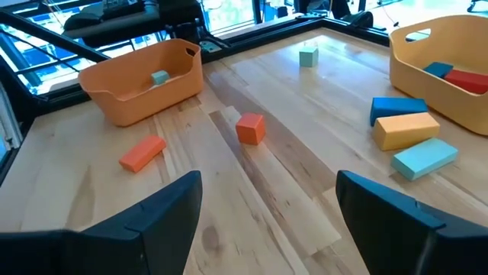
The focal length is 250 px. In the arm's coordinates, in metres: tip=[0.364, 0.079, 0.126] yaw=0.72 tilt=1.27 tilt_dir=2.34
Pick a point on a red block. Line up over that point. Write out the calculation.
Red block: at (471, 81)
Where the gripper would land: below the image
Error right in the image ~ 0.291 m
Error up in the image ~ 0.251 m
Image right, in the arm's axes = (cos(yaw), sin(yaw)) = (cos(0.72), sin(0.72)) = (0.752, 0.659)
Image up, in the arm's axes = (-sin(yaw), cos(yaw)) = (-0.659, 0.752)
Move = error right * image right + error up * image up = 0.291 * (0.752, 0.659) + 0.251 * (-0.659, 0.752) = (0.053, 0.381) m
Goal = tip + move = (0.364, 0.079) + (0.053, 0.381) = (0.417, 0.460) m
Length of the move = sqrt(0.053**2 + 0.381**2) = 0.385 m
Lined up before moving (within 0.02 m)? 0.385 >= 0.02, so no
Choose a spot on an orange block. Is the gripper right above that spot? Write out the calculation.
Orange block: at (145, 151)
Where the gripper would land: below the image
Error right in the image ~ -0.176 m
Error up in the image ~ 0.183 m
Image right, in the arm's axes = (cos(yaw), sin(yaw)) = (cos(0.72), sin(0.72)) = (0.752, 0.659)
Image up, in the arm's axes = (-sin(yaw), cos(yaw)) = (-0.659, 0.752)
Move = error right * image right + error up * image up = -0.176 * (0.752, 0.659) + 0.183 * (-0.659, 0.752) = (-0.253, 0.022) m
Goal = tip + move = (0.364, 0.079) + (-0.253, 0.022) = (0.111, 0.101) m
Length of the move = sqrt((-0.253)**2 + 0.022**2) = 0.254 m
Lined up (within 0.02 m)? 0.254 >= 0.02, so no
